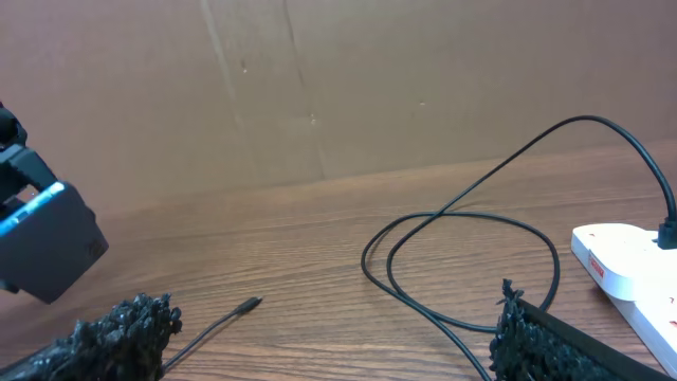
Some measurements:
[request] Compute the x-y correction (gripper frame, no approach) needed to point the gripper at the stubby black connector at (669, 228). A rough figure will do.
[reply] In the gripper's own frame, pointing the fingers straight at the stubby black connector at (669, 228) calls for a shift of 10 inches right and 3 inches down.
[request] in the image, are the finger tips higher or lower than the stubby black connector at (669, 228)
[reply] In the image, the finger tips appear lower than the stubby black connector at (669, 228).
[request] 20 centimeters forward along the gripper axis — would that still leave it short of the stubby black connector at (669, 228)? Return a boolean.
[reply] false
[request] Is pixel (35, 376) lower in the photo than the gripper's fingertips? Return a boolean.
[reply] True.
